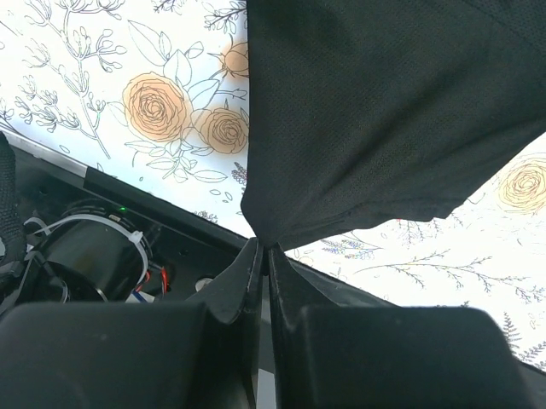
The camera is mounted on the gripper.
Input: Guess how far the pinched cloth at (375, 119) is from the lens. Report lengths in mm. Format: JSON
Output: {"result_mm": 171}
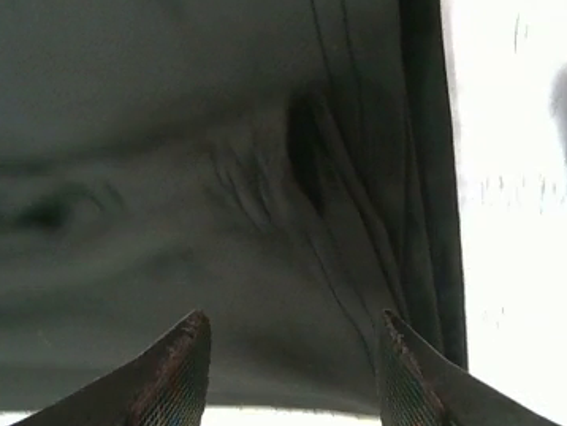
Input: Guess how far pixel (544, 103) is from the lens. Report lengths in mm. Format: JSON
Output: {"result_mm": 153}
